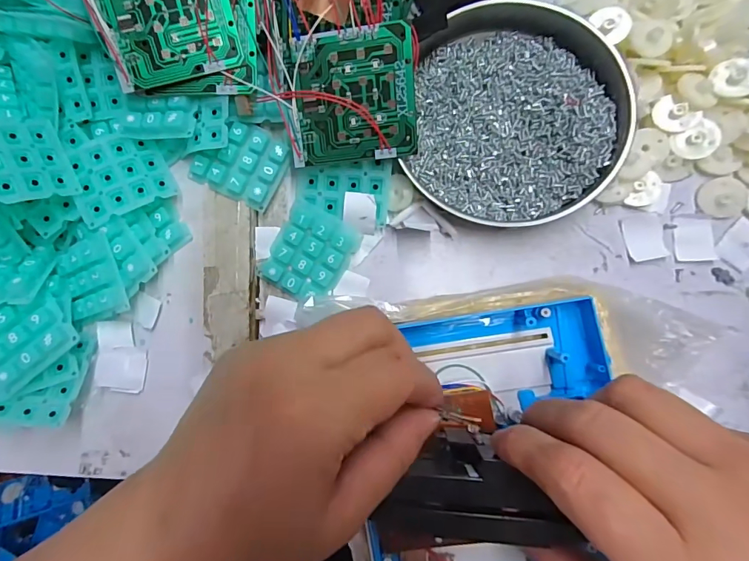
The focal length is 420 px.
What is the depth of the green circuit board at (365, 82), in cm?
24.2
